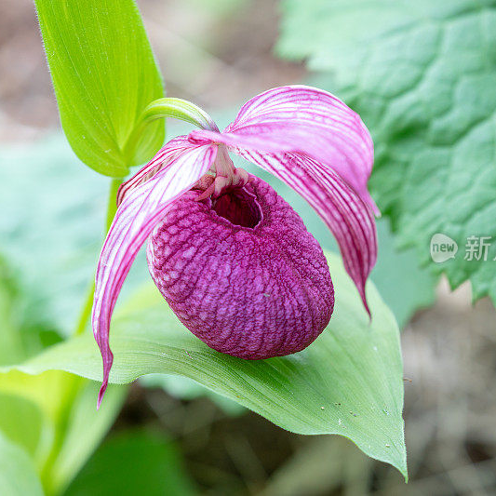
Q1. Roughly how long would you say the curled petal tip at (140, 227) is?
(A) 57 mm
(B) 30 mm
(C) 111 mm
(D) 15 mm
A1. A

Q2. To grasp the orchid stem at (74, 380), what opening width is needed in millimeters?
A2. 3 mm.

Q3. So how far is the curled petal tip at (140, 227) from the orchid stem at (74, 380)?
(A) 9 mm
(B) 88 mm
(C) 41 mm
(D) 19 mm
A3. B

